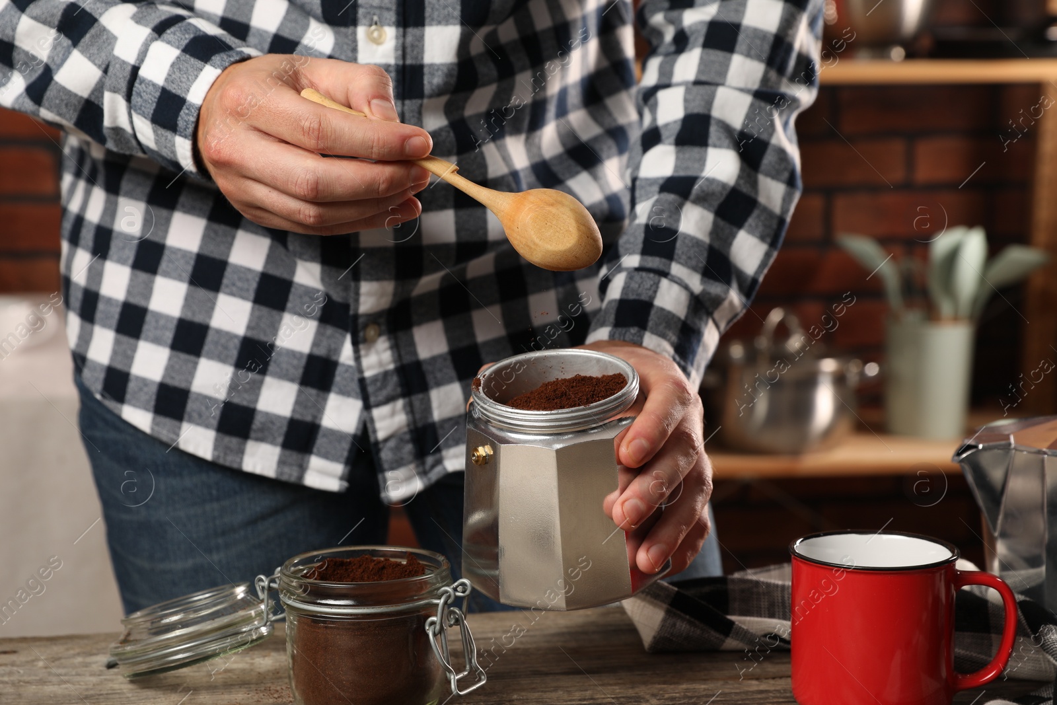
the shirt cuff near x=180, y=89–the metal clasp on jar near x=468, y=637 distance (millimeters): 340
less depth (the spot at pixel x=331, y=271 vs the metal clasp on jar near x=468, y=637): metal clasp on jar near x=468, y=637
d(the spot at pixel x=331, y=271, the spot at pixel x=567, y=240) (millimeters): 223
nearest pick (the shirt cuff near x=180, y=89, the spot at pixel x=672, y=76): shirt cuff near x=180, y=89
